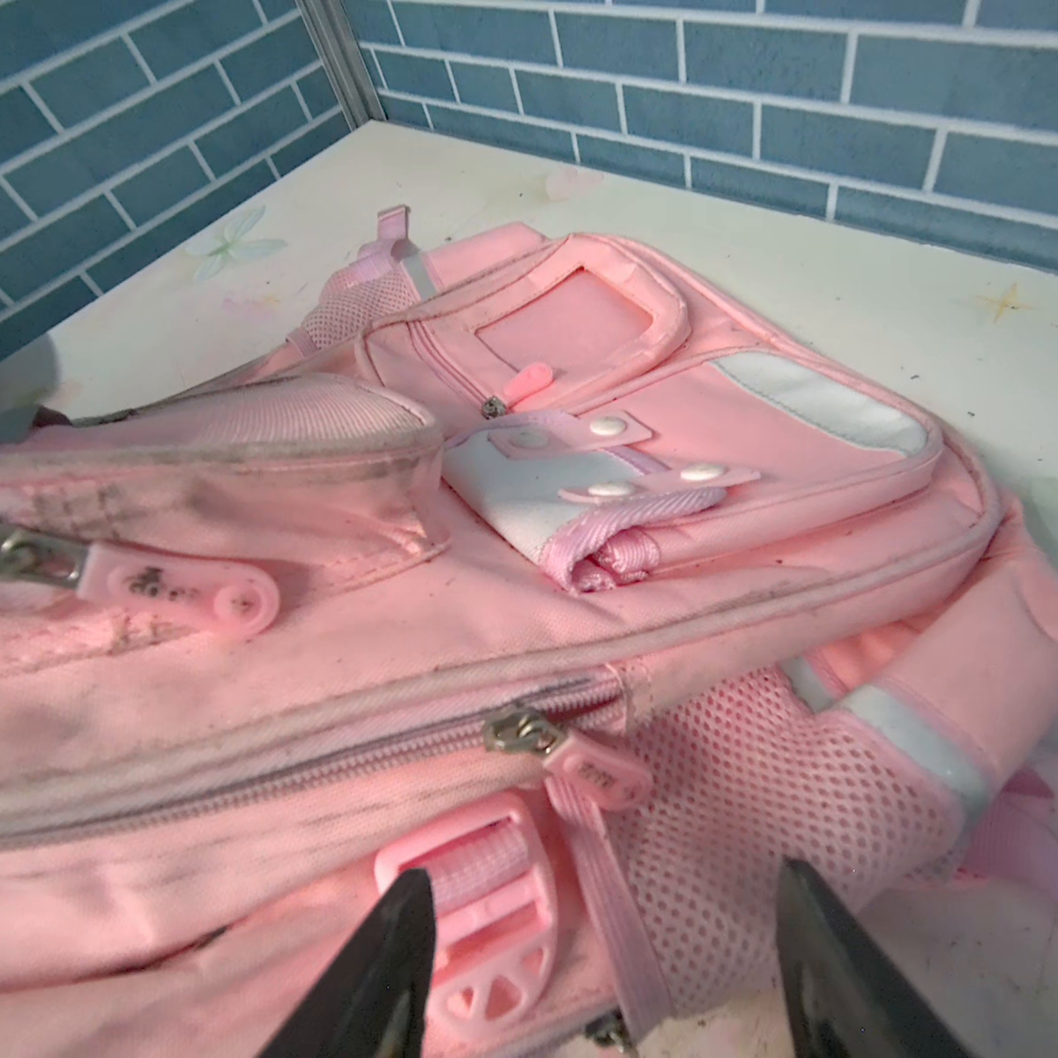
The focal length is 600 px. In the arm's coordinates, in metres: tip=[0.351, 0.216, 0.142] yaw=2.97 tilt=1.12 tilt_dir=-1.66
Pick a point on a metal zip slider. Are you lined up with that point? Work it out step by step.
Metal zip slider: pixel (607, 773)
Spot straight below the gripper: (655, 966)
Error right in the image ≈ -0.001 m
Error up in the image ≈ 0.031 m
Image right, in the arm's axes = (cos(yaw), sin(yaw)) = (cos(2.97), sin(2.97)) = (-0.985, 0.171)
Image up, in the arm's axes = (-sin(yaw), cos(yaw)) = (-0.171, -0.985)
Move = error right · image right + error up · image up = -0.001 · (-0.985, 0.171) + 0.031 · (-0.171, -0.985) = (-0.004, -0.031) m
Goal = tip + move = (0.351, 0.216) + (-0.004, -0.031) = (0.347, 0.185) m
Distance to move = √((-0.004)² + (-0.031)²) = 0.031 m
Lined up (within 0.02 m)? 0.031 ≥ 0.02, so no
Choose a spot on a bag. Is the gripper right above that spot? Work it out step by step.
Bag: pixel (265, 641)
Spot straight below the gripper: (655, 966)
Error right in the image ≈ -0.076 m
Error up in the image ≈ 0.053 m
Image right, in the arm's axes = (cos(yaw), sin(yaw)) = (cos(2.97), sin(2.97)) = (-0.985, 0.171)
Image up, in the arm's axes = (-sin(yaw), cos(yaw)) = (-0.171, -0.985)
Move = error right · image right + error up · image up = -0.076 · (-0.985, 0.171) + 0.053 · (-0.171, -0.985) = (0.066, -0.065) m
Goal = tip + move = (0.351, 0.216) + (0.066, -0.065) = (0.417, 0.151) m
Distance to move = √(0.066² + (-0.065)²) = 0.093 m
Lined up (within 0.02 m)? 0.093 ≥ 0.02, so no
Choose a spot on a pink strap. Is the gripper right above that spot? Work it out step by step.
Pink strap: pixel (1017, 850)
Spot straight below the gripper: (655, 966)
Error right in the image ≈ 0.122 m
Error up in the image ≈ 0.028 m
Image right, in the arm's axes = (cos(yaw), sin(yaw)) = (cos(2.97), sin(2.97)) = (-0.985, 0.171)
Image up, in the arm's axes = (-sin(yaw), cos(yaw)) = (-0.171, -0.985)
Move = error right · image right + error up · image up = 0.122 · (-0.985, 0.171) + 0.028 · (-0.171, -0.985) = (-0.125, -0.007) m
Goal = tip + move = (0.351, 0.216) + (-0.125, -0.007) = (0.226, 0.209) m
Distance to move = √((-0.125)² + (-0.007)²) = 0.125 m
Lined up (within 0.02 m)? 0.125 ≥ 0.02, so no
